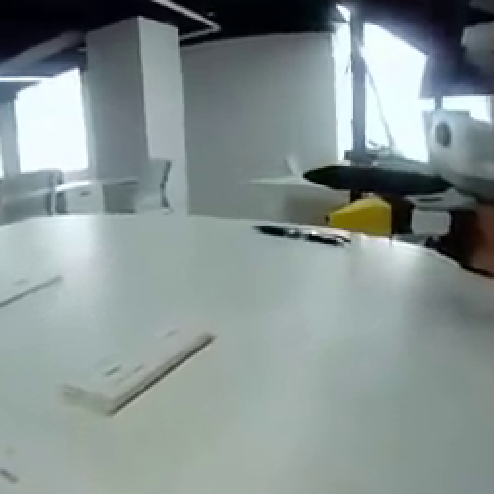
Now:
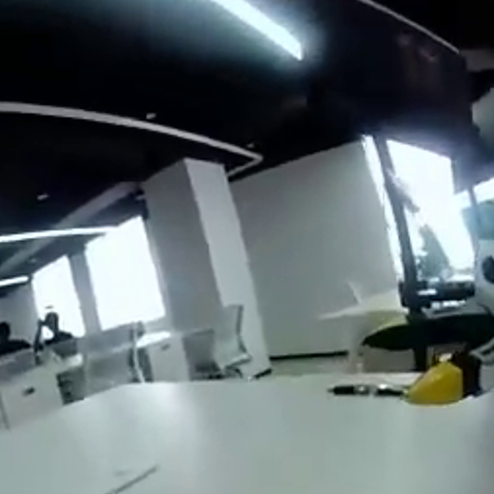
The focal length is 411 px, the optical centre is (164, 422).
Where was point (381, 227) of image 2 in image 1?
[332, 114]
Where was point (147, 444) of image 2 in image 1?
[52, 260]
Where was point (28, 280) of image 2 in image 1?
out of view
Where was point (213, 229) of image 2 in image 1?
[154, 86]
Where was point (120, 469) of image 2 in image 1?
[19, 282]
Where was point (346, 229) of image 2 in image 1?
[295, 109]
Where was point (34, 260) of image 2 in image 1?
out of view
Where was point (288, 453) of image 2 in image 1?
[203, 272]
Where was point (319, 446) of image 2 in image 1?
[238, 269]
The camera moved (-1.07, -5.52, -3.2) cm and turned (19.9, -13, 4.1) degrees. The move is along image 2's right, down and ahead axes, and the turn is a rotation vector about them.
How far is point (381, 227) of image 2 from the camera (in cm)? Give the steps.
In image 1: (332, 114)
Lens distortion: too large to triangulate
Depth by eye ≈ 353.0 cm
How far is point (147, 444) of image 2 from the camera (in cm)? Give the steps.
In image 1: (52, 260)
Lens distortion: too large to triangulate
Depth by eye ≈ 63.9 cm
